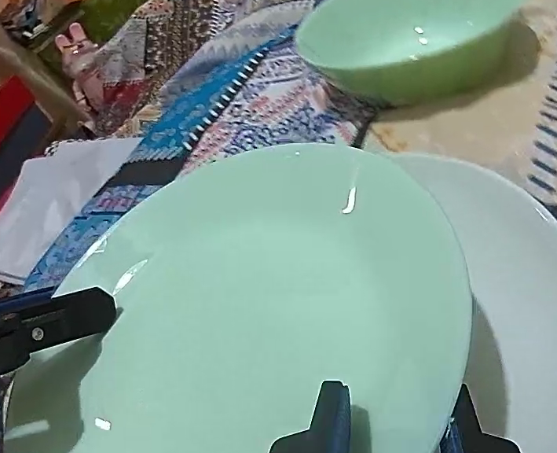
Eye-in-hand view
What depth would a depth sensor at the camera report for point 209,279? I'd estimate 17.8 cm.
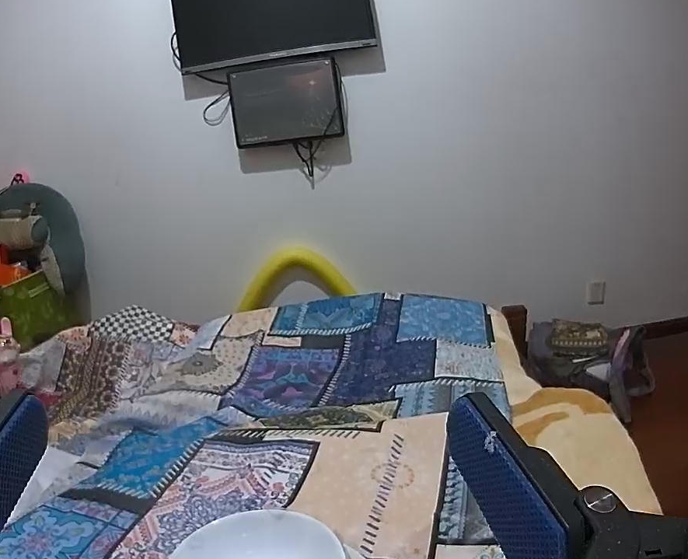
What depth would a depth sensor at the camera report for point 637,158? I'd estimate 172.4 cm.
